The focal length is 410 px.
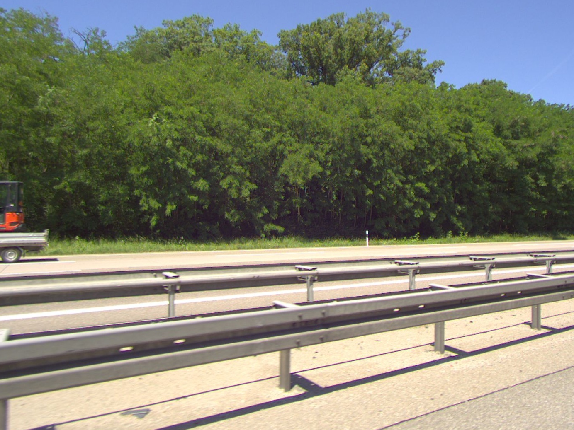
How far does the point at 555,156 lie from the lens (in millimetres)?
41704

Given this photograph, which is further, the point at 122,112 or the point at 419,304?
the point at 122,112

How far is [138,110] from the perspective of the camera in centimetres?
2895

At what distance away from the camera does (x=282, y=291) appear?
7958 mm

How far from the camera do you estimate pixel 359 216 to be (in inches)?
1528

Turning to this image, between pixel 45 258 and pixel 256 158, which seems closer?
pixel 45 258

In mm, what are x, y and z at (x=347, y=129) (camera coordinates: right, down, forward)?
(5455, -7369, 36732)

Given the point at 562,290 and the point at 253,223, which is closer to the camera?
the point at 562,290

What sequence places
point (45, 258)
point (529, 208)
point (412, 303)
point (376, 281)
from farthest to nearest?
point (529, 208)
point (45, 258)
point (376, 281)
point (412, 303)

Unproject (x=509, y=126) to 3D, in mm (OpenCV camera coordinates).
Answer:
(22313, -8533, 40936)

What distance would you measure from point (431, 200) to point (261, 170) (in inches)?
777

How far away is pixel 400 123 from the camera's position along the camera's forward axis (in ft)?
123

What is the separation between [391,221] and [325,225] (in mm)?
5799

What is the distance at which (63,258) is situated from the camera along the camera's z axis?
16005 millimetres

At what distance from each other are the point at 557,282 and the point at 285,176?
27.3 meters

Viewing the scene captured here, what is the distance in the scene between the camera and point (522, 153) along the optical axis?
43502 millimetres

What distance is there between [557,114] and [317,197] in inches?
1280

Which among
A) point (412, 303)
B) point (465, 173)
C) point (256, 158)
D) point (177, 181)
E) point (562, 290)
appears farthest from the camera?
point (465, 173)

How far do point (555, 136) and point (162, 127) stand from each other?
40665 mm

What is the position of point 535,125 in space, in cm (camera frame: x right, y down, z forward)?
(2671, -929, 4407)

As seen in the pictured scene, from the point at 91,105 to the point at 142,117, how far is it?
302 centimetres

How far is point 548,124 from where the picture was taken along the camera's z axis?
42.1 m

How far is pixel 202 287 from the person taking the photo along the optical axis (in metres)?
5.48
